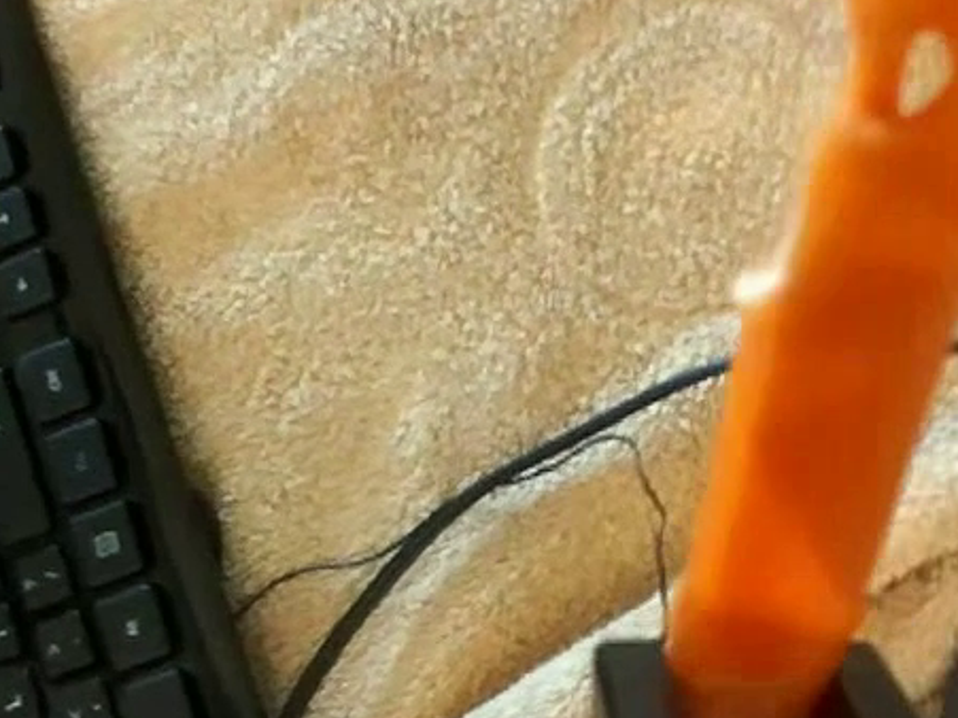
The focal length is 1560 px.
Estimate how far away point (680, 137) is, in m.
0.401
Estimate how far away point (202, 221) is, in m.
0.437
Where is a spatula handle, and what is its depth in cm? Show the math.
Location: (850, 340)
Opposite edges: (739, 334), (936, 389)
Apparent span = √((936 − 739)² + (389 − 334)²) = 205 px
Physical span ≈ 1.7 cm
Distance from the camera = focal length × physical span ÷ apparent span = 1560 × 1.7 ÷ 205 = 12.9 cm
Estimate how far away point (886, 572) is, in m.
0.367
